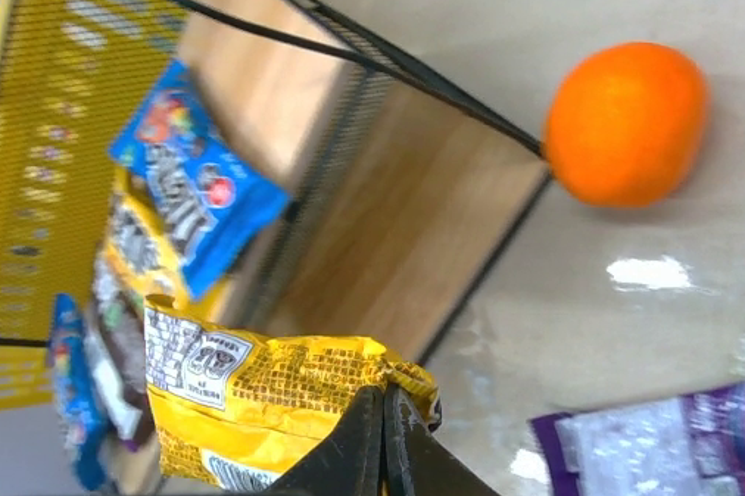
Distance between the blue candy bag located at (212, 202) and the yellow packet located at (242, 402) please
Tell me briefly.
Approximately 12.0cm.
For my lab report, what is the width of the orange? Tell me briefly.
I'd put it at 6.8cm.
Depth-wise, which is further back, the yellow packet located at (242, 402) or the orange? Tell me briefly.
The orange is deeper.
